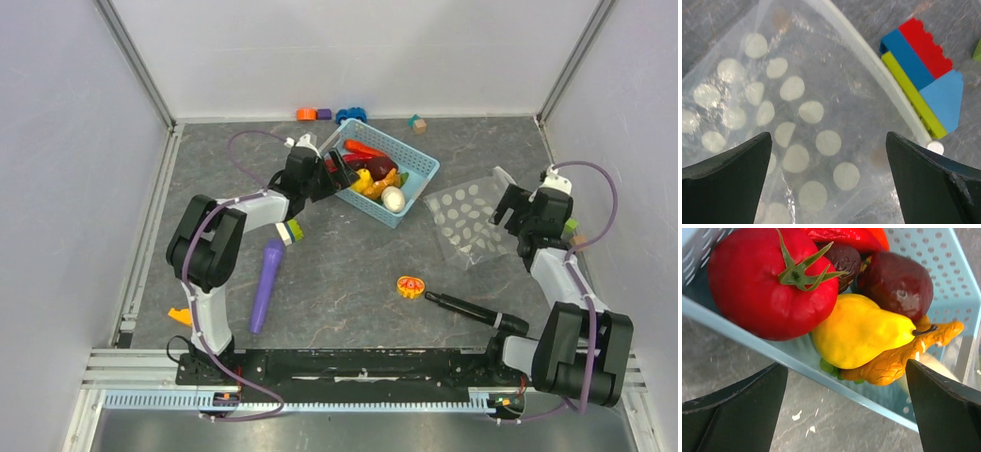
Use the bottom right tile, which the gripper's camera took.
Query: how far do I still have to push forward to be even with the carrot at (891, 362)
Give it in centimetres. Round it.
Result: 1 cm ahead.
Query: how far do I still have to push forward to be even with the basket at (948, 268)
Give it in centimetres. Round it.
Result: 15 cm ahead.
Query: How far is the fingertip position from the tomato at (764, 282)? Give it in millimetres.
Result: 77 mm from the fingertips.
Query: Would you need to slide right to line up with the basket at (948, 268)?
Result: Yes.
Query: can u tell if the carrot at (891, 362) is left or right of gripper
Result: Right!
